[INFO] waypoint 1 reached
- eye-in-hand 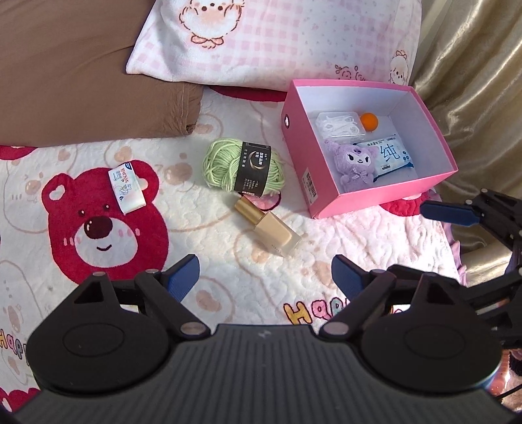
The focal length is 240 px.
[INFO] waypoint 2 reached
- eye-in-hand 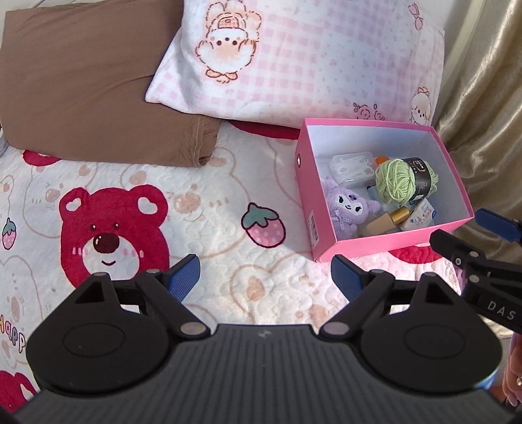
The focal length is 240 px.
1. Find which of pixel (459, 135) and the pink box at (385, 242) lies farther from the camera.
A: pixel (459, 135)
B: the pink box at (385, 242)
A
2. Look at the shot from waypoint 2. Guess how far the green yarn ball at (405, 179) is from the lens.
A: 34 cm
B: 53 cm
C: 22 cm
A
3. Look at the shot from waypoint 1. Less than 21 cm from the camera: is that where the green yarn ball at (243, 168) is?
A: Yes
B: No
B
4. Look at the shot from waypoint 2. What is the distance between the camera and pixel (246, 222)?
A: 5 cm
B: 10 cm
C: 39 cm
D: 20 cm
C
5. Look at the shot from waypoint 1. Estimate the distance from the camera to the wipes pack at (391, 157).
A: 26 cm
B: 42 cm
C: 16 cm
B
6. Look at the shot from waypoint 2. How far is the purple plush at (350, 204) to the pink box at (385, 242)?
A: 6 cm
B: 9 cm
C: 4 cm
B
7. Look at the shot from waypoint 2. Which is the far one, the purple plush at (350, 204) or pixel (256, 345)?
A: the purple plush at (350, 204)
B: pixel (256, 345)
A
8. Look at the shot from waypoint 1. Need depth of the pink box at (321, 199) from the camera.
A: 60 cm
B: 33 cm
B
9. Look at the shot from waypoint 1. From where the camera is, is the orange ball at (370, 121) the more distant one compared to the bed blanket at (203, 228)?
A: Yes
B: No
A
